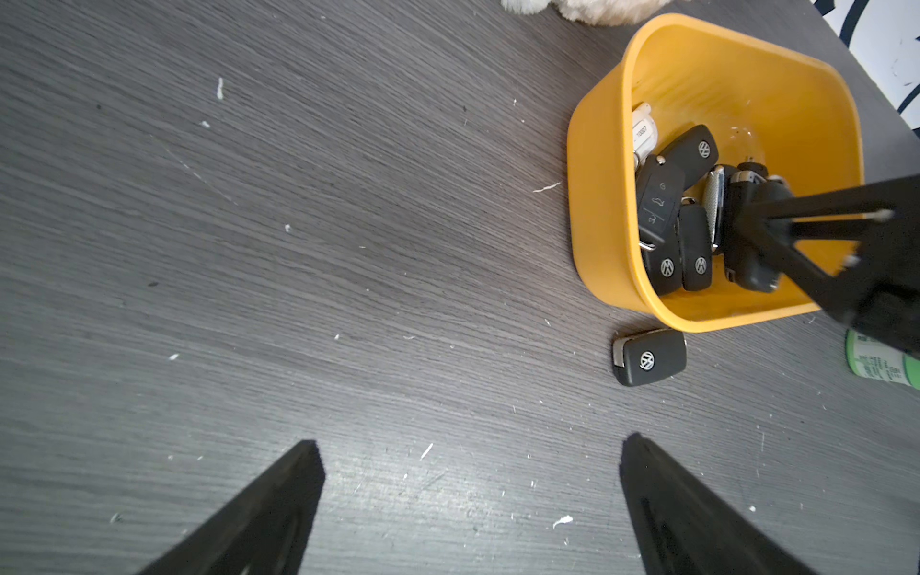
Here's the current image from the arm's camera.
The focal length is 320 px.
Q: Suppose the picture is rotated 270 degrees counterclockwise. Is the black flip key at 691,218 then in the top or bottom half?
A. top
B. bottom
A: B. bottom
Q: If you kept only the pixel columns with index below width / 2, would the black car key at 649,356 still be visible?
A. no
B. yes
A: A. no
